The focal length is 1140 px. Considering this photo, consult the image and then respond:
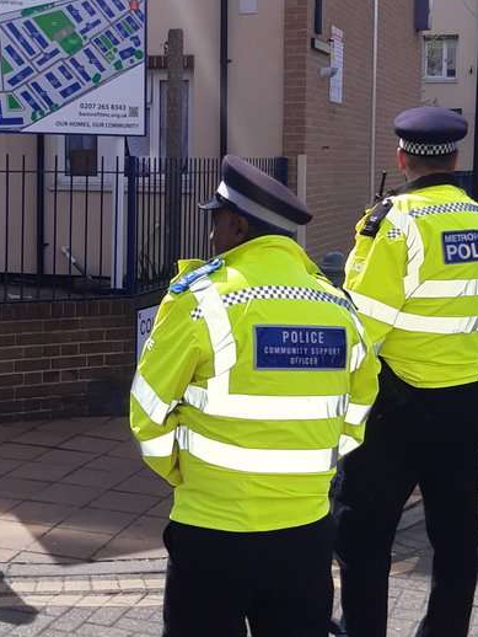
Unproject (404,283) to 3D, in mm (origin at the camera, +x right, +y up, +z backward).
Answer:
(553, 119, -3803)

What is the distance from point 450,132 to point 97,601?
254cm

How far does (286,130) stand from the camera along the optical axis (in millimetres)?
11451

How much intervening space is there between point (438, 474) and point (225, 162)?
1.50 meters

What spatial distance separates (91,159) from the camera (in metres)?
9.18

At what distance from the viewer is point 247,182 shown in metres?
2.83

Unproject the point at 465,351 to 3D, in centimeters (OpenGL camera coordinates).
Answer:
(76, -11, -387)

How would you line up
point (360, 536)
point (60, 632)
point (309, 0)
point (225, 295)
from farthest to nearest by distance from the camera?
point (309, 0)
point (60, 632)
point (360, 536)
point (225, 295)

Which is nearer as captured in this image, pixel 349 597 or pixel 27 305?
pixel 349 597

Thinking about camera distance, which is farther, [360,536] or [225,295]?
[360,536]

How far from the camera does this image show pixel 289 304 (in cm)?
281

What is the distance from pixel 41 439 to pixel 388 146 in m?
9.68

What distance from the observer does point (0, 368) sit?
784cm

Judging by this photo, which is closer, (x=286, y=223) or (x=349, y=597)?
(x=286, y=223)

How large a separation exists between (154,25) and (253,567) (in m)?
9.62

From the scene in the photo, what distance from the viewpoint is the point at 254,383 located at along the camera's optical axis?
2.77 metres

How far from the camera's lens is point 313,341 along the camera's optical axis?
2829 mm

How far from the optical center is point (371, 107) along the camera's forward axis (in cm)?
1483

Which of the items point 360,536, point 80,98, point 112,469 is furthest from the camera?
point 80,98

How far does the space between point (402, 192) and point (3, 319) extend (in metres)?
4.27

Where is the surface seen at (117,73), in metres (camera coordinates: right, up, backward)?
(-0.93, 1.87, -8.55)

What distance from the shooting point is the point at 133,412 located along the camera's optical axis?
2.87 metres

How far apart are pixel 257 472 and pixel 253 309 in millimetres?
397
